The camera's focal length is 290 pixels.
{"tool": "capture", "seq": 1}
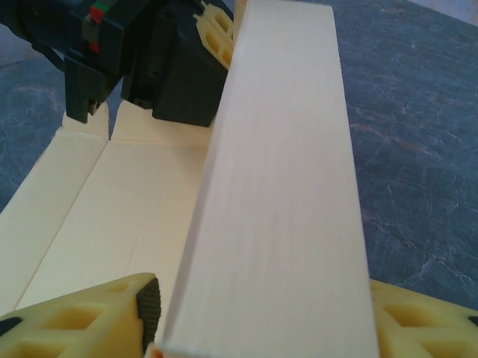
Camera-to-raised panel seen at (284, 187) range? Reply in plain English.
The camera is separated from the raised panel seen at (284, 187) by 2.8 inches.

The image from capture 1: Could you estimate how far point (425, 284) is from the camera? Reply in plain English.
Looking through the camera, point (425, 284) is about 8.3 inches away.

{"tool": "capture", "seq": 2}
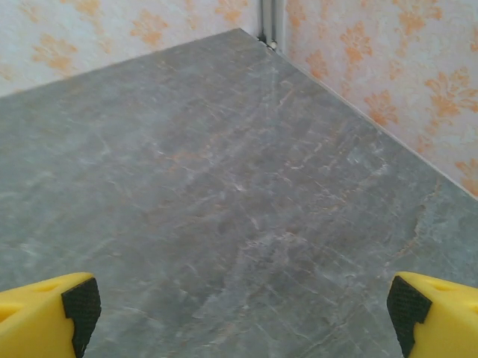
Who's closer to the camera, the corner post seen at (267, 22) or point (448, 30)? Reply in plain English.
Of the corner post seen at (267, 22) and point (448, 30), the lower depth value goes to point (448, 30).

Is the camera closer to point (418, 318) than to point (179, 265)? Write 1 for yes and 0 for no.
1

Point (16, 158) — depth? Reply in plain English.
The image puts point (16, 158) at a depth of 12.8 inches.

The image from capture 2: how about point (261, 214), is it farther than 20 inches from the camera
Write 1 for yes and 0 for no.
0

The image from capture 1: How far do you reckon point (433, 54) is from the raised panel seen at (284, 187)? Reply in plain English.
Going straight from point (433, 54) to the raised panel seen at (284, 187) covers 16.8 inches.

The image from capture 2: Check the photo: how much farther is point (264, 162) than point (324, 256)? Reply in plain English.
From the viewpoint, point (264, 162) is farther than point (324, 256) by approximately 2.8 inches.

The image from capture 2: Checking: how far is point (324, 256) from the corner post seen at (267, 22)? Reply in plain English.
A straight line from point (324, 256) to the corner post seen at (267, 22) would be 17.3 inches long.

